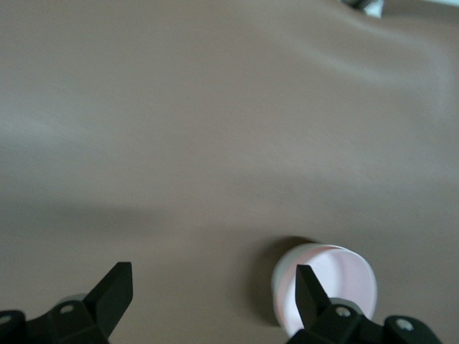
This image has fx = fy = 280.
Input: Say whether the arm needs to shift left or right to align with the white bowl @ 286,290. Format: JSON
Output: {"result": "right"}
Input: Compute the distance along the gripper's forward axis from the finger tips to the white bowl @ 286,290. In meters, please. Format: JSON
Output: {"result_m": 0.122}
